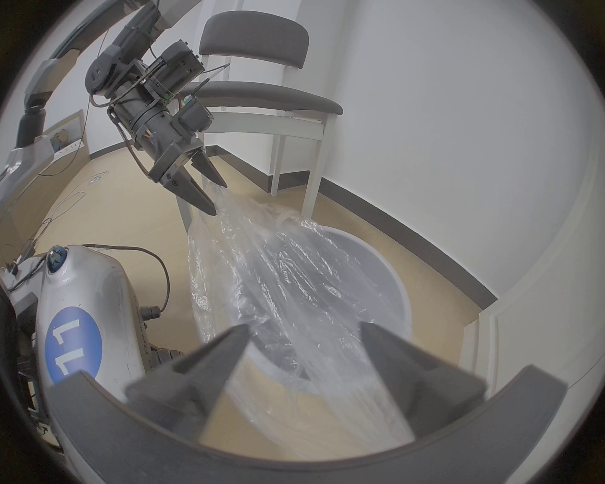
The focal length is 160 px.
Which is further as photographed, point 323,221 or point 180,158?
point 323,221

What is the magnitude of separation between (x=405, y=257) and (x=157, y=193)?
1269 mm

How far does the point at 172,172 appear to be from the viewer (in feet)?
0.43

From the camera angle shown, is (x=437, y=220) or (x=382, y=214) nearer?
(x=437, y=220)

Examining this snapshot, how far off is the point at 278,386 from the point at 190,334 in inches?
8.77

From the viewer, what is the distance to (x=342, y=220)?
2.481 feet

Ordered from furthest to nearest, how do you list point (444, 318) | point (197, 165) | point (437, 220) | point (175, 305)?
point (437, 220) > point (444, 318) > point (175, 305) > point (197, 165)

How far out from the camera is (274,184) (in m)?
0.78

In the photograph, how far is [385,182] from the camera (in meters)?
0.65

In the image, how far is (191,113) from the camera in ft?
0.44

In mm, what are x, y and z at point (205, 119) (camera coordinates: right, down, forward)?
(-115, -145, 146)

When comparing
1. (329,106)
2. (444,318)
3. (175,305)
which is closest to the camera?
(329,106)

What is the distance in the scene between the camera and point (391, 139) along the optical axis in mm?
555

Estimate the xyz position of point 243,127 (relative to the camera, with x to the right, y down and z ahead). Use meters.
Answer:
(-0.116, -0.223, 0.265)

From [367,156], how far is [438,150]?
0.30 meters

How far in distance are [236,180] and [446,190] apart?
1.04 metres

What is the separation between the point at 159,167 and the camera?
0.419 ft

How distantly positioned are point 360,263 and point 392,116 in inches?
25.83

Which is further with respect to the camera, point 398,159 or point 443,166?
point 398,159

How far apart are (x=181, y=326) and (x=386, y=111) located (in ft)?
3.26

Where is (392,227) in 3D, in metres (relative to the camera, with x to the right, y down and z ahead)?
(0.421, -0.067, 0.707)

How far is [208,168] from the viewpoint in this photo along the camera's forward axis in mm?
230

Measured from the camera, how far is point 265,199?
2.542 ft
